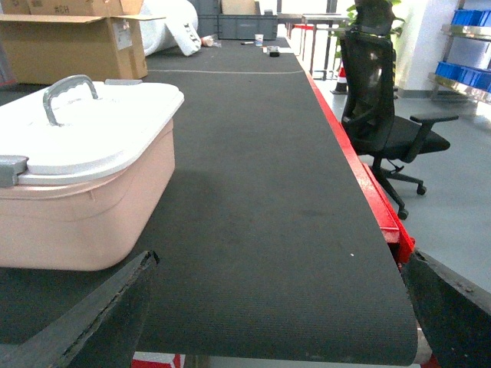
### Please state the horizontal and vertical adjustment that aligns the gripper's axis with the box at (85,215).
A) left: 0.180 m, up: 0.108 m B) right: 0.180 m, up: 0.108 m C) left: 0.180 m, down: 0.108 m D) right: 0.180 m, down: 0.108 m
C

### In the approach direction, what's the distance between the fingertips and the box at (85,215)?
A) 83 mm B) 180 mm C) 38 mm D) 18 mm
B

